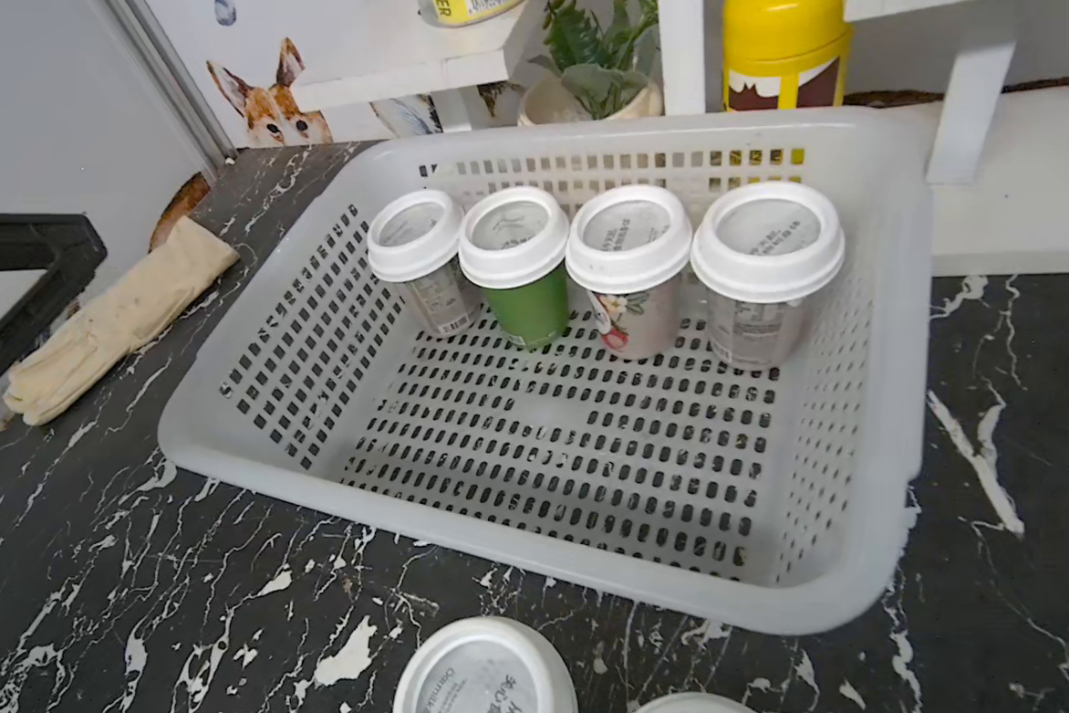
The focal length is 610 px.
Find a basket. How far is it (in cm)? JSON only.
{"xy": [678, 482], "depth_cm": 34.1}
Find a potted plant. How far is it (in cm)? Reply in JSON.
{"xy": [599, 60], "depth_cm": 42.4}
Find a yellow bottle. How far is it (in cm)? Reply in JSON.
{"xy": [787, 34], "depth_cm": 34.9}
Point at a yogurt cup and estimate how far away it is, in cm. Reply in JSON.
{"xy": [483, 691], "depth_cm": 23.7}
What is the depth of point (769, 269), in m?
0.29
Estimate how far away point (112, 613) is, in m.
0.41
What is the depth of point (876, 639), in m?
0.27
